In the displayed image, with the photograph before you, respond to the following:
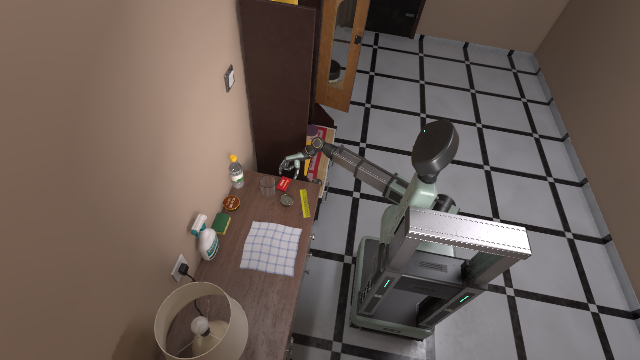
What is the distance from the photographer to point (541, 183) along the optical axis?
2982mm

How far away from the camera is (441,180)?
2.90m

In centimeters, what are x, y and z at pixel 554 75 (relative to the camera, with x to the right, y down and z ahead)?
(266.7, -118.8, 371.6)

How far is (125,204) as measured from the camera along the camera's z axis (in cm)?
85.0

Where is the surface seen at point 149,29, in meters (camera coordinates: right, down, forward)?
(-0.424, -0.375, 0.813)

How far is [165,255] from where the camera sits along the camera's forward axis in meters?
1.12

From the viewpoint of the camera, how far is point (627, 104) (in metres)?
2.67

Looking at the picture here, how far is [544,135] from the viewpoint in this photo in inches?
133.45

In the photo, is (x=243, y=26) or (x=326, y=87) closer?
(x=243, y=26)

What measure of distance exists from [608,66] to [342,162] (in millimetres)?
2973

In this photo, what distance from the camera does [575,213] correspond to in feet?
9.20

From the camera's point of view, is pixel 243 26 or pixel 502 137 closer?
pixel 243 26

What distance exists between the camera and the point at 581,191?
296.3 centimetres

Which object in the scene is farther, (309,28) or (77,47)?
(309,28)

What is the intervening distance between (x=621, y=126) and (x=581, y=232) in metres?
0.93

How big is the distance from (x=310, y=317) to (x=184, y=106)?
158.8 cm

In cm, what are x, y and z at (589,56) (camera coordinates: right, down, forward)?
(265.2, -121.5, 321.5)

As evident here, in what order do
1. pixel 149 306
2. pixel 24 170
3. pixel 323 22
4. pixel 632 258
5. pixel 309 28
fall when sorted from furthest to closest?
pixel 632 258 > pixel 323 22 > pixel 309 28 > pixel 149 306 > pixel 24 170

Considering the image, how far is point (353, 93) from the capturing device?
3.55 metres

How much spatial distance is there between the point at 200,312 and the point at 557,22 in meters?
4.79

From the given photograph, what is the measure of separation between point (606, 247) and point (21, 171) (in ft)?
11.52

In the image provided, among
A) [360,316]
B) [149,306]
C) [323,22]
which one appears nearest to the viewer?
[149,306]

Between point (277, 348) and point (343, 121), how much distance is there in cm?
239.2
